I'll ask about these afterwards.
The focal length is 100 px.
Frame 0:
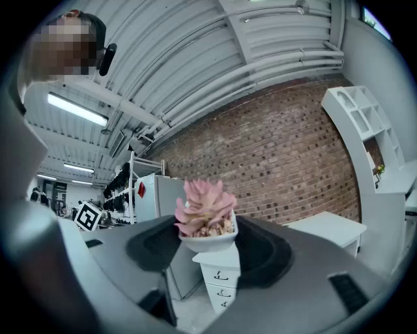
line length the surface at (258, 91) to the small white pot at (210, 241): 1.88 metres.
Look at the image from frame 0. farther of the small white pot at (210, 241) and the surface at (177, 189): The surface at (177, 189).
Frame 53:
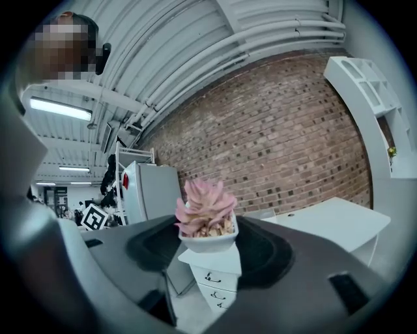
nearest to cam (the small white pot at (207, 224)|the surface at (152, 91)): The small white pot at (207, 224).
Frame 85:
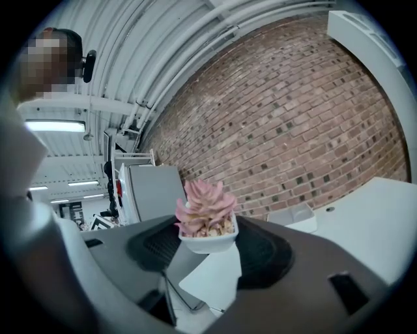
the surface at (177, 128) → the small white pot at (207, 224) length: 1.29 metres.
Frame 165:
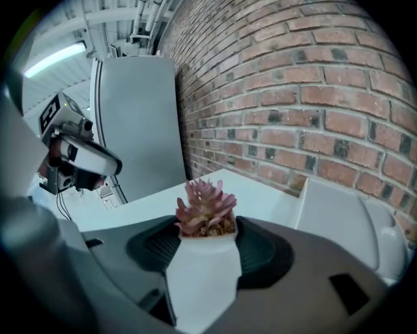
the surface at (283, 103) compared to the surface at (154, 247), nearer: The surface at (154, 247).
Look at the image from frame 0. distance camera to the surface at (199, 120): 1.67 metres.
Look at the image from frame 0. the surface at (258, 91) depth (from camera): 1.23 metres.
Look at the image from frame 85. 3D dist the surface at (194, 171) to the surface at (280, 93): 1.02 metres.
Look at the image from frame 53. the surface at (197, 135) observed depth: 1.22 metres.
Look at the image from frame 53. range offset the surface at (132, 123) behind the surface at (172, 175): 0.32 metres.
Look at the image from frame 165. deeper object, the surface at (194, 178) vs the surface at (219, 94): The surface at (194, 178).
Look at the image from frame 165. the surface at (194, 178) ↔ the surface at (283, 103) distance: 0.77 metres.
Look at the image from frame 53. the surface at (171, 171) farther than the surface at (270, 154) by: 0.36 metres.
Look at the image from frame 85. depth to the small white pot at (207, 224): 0.07 metres.
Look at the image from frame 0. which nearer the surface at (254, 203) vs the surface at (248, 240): The surface at (248, 240).
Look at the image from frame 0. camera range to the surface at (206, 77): 1.29 metres.
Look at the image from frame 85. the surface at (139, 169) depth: 0.73 metres.
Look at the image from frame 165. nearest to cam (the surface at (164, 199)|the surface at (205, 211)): The surface at (205, 211).
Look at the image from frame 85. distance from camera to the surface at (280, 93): 0.52 metres.
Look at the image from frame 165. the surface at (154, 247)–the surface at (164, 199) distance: 0.27 metres.
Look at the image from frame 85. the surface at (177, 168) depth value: 1.06 metres.
